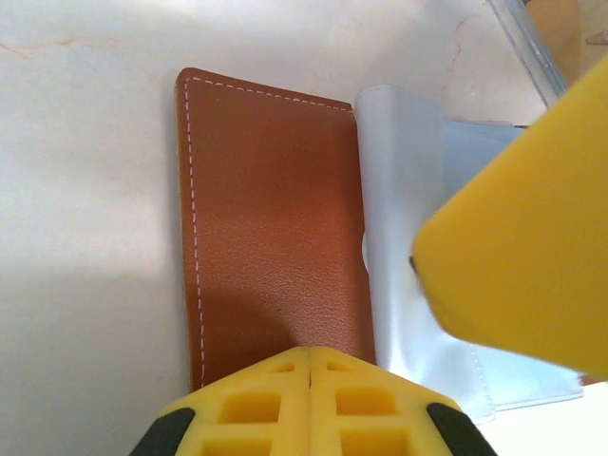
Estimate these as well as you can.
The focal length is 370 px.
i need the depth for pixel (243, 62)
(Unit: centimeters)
Approximately 12.1cm.
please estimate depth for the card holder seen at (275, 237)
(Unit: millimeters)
Depth: 103mm.
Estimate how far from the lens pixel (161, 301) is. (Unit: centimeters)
Close to 9.0cm.
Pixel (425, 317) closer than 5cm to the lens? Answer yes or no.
No.
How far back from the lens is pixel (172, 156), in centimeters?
Looks like 10.1cm.
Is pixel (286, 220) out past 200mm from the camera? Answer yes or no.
No.
